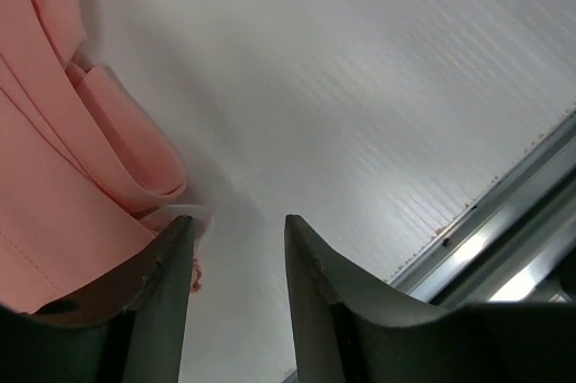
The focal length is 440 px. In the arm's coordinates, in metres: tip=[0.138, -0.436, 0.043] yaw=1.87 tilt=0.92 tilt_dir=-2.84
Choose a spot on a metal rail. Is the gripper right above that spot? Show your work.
Metal rail: at (540, 223)
Where the gripper would land: (235, 218)
Gap right in the image ≈ 0.129 m
Gap up in the image ≈ -0.003 m
Image right, in the arm's axes = (cos(yaw), sin(yaw)) = (cos(1.87), sin(1.87)) = (-0.295, 0.956)
Image up, in the arm's axes = (-sin(yaw), cos(yaw)) = (-0.956, -0.295)
Move = gap right · image right + gap up · image up = 0.129 · (-0.295, 0.956) + (-0.003) · (-0.956, -0.295) = (-0.035, 0.124) m
Target = tip + move = (0.138, -0.436) + (-0.035, 0.124) = (0.103, -0.312) m
Length of the move = √((-0.035)² + 0.124²) = 0.129 m
Lined up (within 0.02 m)? 0.129 ≥ 0.02, so no
